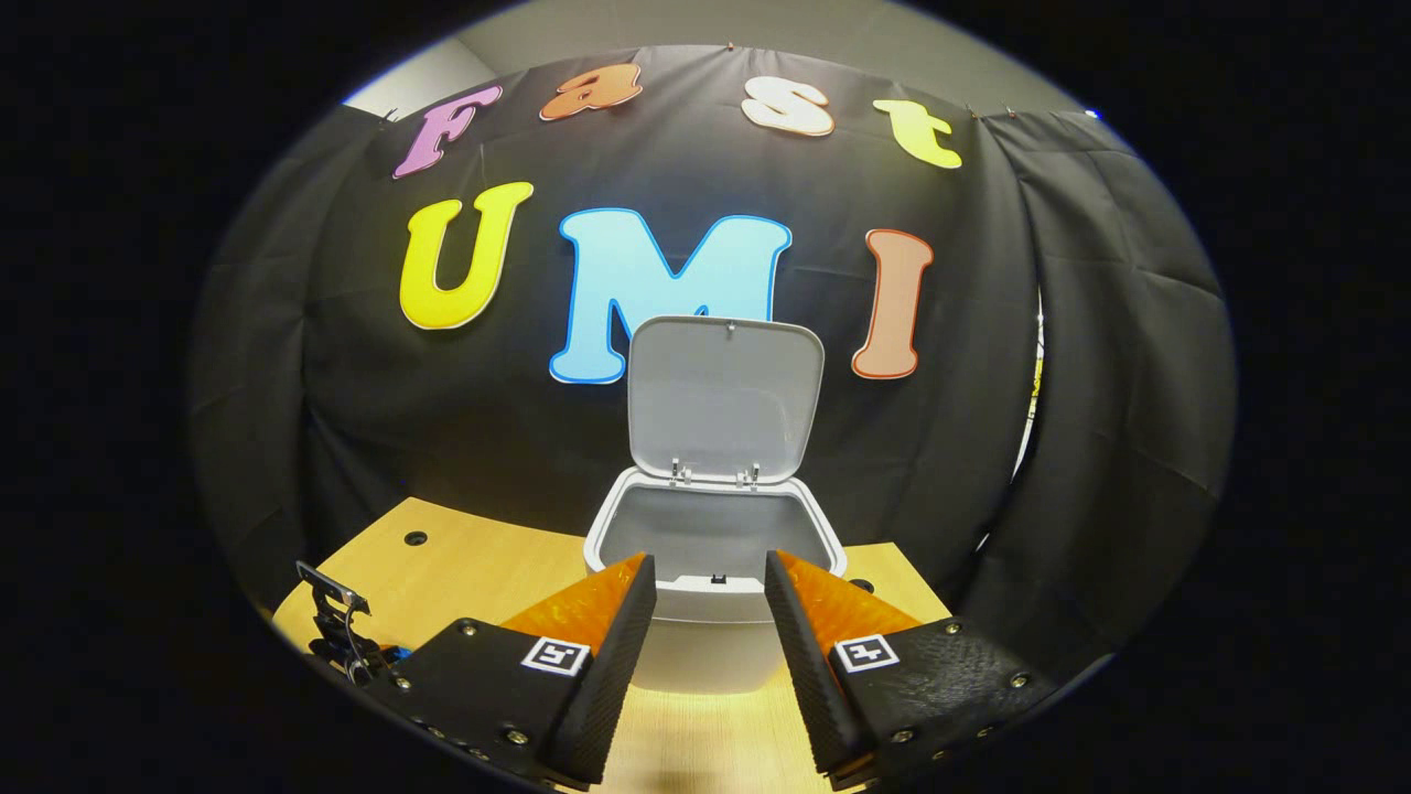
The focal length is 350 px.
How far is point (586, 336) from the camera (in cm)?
48.4
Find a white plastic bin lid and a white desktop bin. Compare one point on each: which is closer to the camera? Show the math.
White plastic bin lid: at (722, 373), depth ~ 33.6 cm
White desktop bin: at (708, 505), depth ~ 39.4 cm
Depths: 33.6 < 39.4
Closer to the camera: white plastic bin lid
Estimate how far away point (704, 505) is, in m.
0.393
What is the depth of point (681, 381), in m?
0.339
